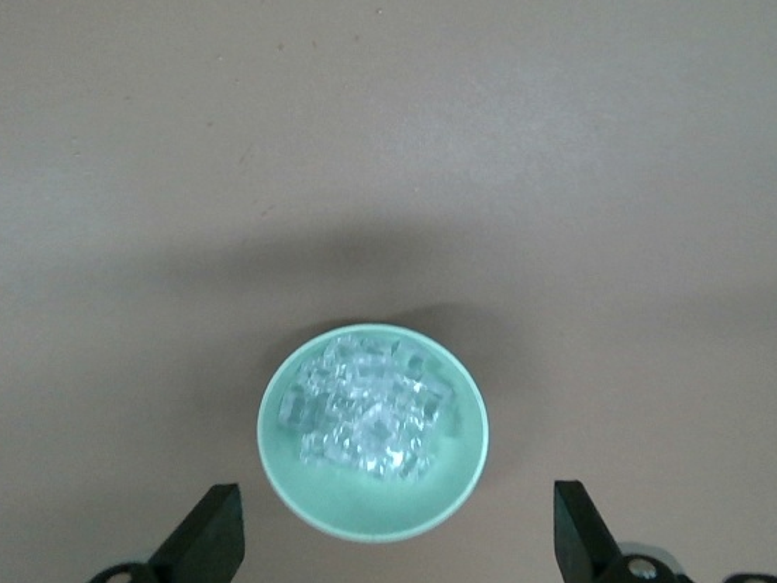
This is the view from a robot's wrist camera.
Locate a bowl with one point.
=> (283, 448)
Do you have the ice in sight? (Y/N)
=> Y
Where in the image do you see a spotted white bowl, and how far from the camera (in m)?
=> There isn't a spotted white bowl in this view.
